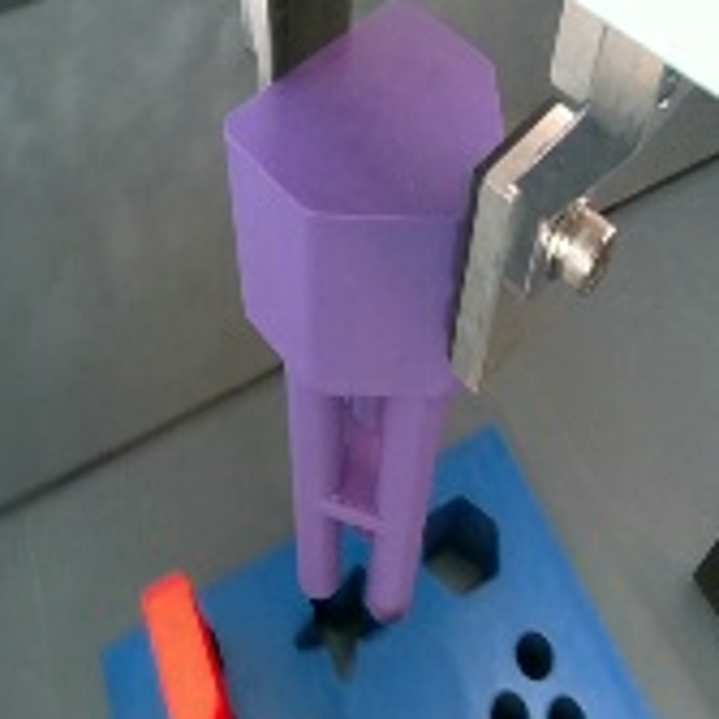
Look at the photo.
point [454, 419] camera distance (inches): 18
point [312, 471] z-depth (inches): 8
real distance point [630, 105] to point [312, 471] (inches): 5
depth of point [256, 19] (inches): 6
